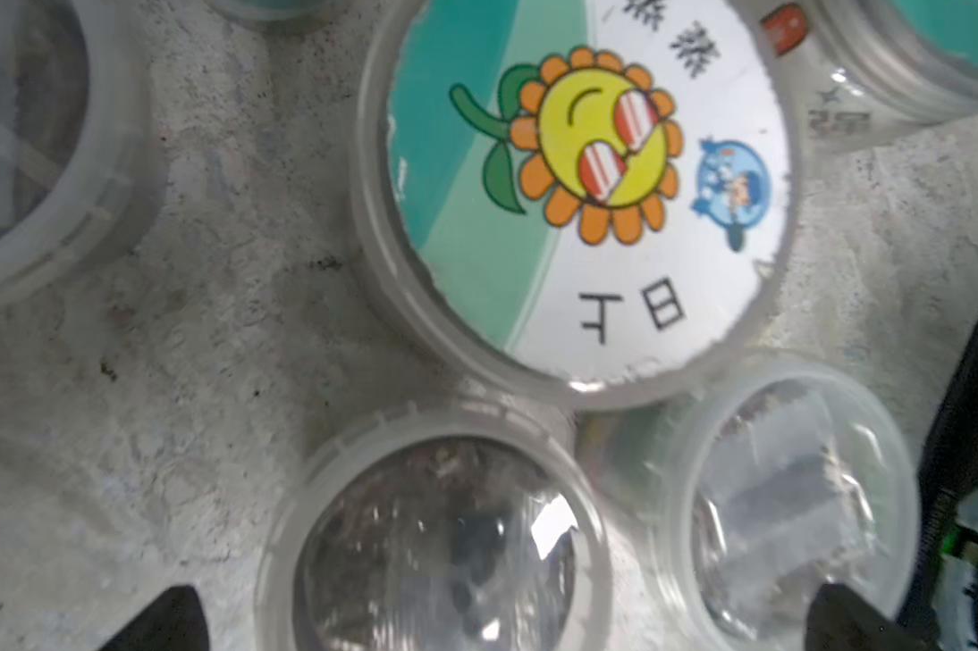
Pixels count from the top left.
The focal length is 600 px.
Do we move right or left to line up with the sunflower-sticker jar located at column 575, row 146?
Going by the photo, right.
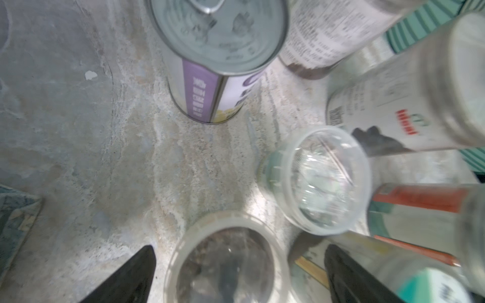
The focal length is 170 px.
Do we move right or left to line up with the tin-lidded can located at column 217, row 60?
Going by the photo, left.
